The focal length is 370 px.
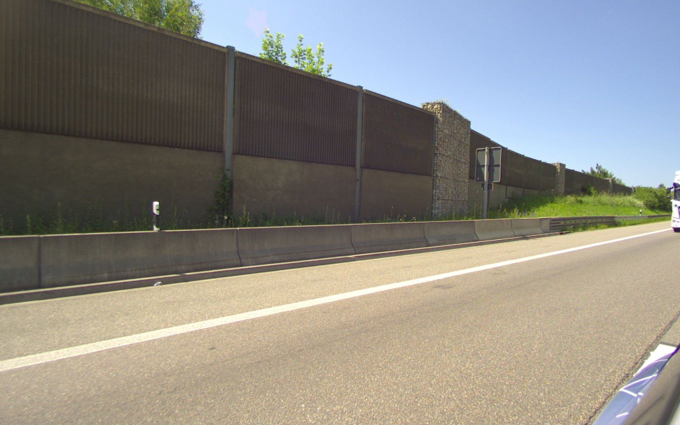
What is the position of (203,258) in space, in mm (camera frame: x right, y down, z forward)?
(-2852, 919, 7756)

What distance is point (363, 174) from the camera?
535 inches

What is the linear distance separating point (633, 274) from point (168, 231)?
395 inches

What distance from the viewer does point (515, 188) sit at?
30.8 meters

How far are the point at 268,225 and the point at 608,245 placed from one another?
13041 millimetres

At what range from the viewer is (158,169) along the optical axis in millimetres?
8997

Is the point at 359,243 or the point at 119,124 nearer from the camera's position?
the point at 119,124

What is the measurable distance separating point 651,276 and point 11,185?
43.6 ft

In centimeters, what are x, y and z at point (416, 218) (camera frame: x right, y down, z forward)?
(306, 23, 1495)

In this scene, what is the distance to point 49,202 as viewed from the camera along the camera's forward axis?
760 cm

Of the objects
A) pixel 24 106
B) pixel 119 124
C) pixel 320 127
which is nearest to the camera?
pixel 24 106

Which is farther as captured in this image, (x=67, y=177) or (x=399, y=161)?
(x=399, y=161)

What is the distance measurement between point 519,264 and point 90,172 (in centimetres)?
1034

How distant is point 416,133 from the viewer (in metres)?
15.8

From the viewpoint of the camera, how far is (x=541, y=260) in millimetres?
10283

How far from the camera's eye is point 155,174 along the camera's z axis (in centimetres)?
896

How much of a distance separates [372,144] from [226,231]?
7379 millimetres

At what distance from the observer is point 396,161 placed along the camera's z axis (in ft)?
49.0

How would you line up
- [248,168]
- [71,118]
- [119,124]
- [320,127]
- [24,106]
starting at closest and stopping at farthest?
[24,106] < [71,118] < [119,124] < [248,168] < [320,127]

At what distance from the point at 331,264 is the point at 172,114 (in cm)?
535

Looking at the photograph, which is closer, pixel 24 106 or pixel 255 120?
pixel 24 106

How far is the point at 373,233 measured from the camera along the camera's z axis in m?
11.3

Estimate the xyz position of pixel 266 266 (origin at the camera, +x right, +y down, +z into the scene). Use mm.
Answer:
(-1669, 1174, 8427)
